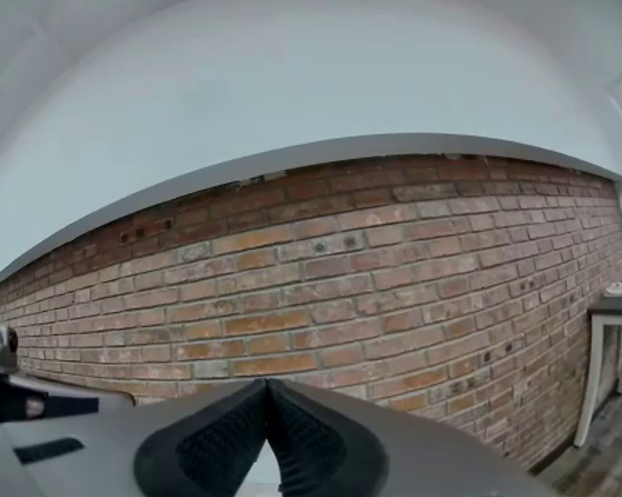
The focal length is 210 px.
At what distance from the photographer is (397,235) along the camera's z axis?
60.6cm

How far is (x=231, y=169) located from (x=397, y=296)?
22.00 inches

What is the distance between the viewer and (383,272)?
57.8cm

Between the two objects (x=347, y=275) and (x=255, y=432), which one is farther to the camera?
(x=347, y=275)

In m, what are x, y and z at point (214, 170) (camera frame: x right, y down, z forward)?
(-0.240, -0.211, 0.497)

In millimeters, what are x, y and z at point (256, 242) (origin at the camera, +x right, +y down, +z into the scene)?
(-153, -20, 579)

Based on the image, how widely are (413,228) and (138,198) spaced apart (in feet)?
2.66

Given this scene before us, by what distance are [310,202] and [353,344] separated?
0.41 m

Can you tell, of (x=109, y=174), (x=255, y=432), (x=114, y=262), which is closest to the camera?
(x=255, y=432)

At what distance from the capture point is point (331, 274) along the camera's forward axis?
0.57 meters

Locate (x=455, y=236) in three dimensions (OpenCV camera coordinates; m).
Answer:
(0.451, -0.046, 0.619)

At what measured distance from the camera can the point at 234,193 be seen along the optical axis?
0.61 m

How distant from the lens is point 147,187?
0.46m

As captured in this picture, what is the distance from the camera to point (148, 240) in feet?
1.85

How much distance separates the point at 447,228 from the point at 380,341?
1.305 ft

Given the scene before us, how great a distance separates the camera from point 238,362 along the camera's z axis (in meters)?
0.49

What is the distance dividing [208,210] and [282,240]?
10.12 inches

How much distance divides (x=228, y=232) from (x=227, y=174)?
6.52 inches

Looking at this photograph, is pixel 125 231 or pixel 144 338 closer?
pixel 144 338

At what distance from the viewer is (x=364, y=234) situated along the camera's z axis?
0.60m

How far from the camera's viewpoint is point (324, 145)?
1.716 ft

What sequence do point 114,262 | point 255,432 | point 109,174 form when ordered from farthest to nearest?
1. point 114,262
2. point 109,174
3. point 255,432
